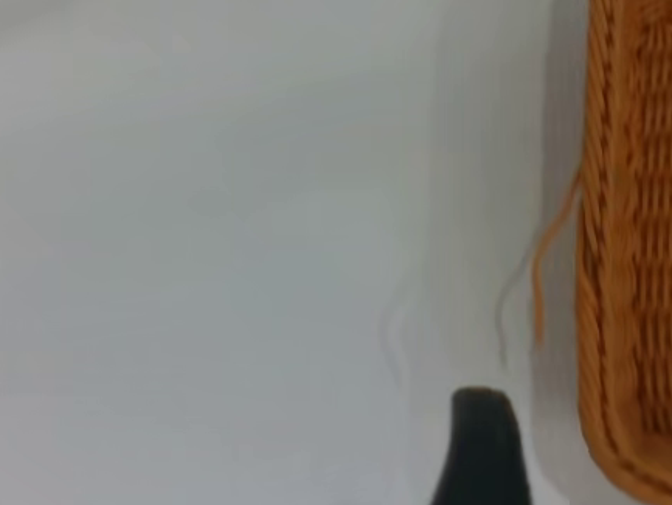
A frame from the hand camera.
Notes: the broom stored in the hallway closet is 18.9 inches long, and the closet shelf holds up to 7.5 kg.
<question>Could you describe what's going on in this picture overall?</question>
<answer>A woven orange-brown item that looks like a wicker basket or tray sits at the right edge on a smooth, pale surface, with a loose strand sticking out from its side. A dark gripper finger pokes in from the bottom, and the rest of the surface is mostly empty.</answer>
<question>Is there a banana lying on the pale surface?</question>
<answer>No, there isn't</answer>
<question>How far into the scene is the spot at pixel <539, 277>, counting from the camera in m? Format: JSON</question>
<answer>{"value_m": 0.490}</answer>
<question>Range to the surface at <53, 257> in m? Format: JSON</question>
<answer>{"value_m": 0.525}</answer>
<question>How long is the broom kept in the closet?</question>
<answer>18.9 inches</answer>
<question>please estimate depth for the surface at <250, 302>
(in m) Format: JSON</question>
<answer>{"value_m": 0.504}</answer>
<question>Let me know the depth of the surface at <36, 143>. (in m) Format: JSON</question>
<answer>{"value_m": 0.549}</answer>
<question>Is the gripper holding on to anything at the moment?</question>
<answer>No, nothing visible</answer>
